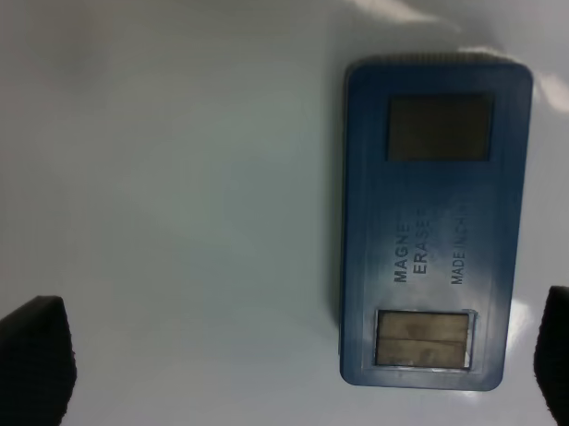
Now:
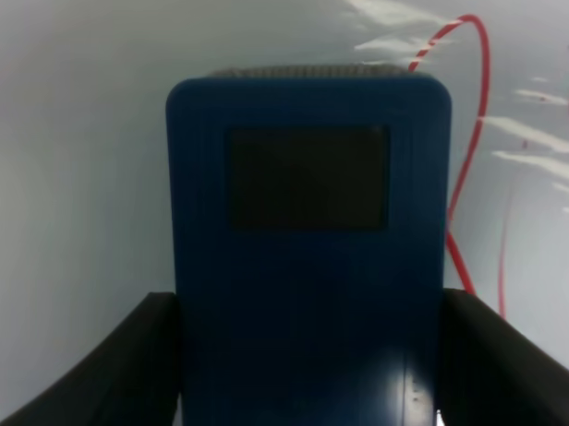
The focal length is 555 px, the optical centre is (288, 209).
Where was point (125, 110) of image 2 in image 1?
out of view
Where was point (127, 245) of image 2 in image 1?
out of view
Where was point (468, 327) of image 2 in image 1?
on the gripper
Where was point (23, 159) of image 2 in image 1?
out of view
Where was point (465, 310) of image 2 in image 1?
on the gripper
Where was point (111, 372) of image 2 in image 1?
on the gripper
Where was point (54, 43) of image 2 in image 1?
out of view
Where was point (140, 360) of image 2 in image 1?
on the gripper
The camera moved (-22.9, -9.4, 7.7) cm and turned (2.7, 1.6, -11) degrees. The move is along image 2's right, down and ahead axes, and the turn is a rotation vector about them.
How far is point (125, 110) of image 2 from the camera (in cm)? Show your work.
Match in image 1: out of view, so can't triangulate
Estimated depth ~ 13.4 cm
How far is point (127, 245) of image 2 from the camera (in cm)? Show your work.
Match in image 1: out of view, so can't triangulate
Estimated depth ~ 14.1 cm
